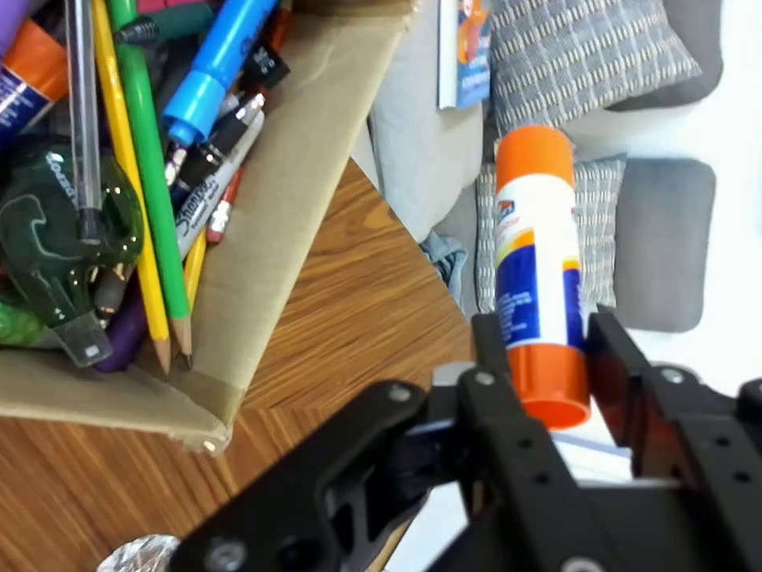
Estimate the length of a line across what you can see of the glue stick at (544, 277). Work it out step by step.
Real size ≈ 2.5 cm
Opposite edges: (495, 281), (581, 275)
Size in pixels = sqrt((581 - 495)^2 + (281 - 275)^2) = 86 px
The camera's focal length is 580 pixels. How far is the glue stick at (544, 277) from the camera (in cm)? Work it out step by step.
Depth = focal length * real size / size in pixels = 580 * 2.5 / 86 = 16.9 cm
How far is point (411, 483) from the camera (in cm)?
12.0
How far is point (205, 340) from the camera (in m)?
0.254
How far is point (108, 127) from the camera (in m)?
0.220
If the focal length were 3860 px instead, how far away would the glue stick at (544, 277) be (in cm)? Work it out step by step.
Depth = focal length * real size / size in pixels = 3860 * 2.5 / 86 = 112.2 cm
